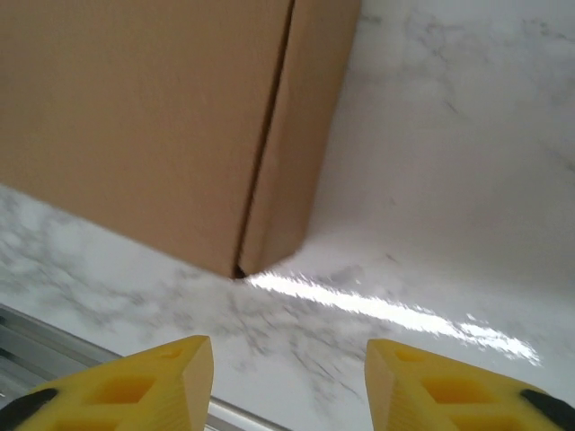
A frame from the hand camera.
depth of the paper box at <154, 126>
Report lengths in inches. Just the number.
Answer:
5.4
Where along the depth axis is the glossy table at <449, 135>, counting from the camera in inches? Just the number.
Answer:
5.7
Identify whichever of point <438, 155> and point <234, 127> lies farther from the camera.
Answer:
point <438, 155>
If I drew a straight line from the glossy table at <449, 135> to the paper box at <154, 126>, how long would it be in inches? Just the number.
Answer:
4.7
point <340, 200> vs point <145, 348>, which is further away
Answer:
point <145, 348>
Order point <523, 163> and point <59, 227> by distance to the camera: which is closest?
Answer:
point <523, 163>
Distance, point <234, 127> to point <59, 227> in inches? Just the number.
Answer:
7.8
What's the 3D distance point <168, 397> to point <438, 155> in inches? Just the number.
Answer:
5.2
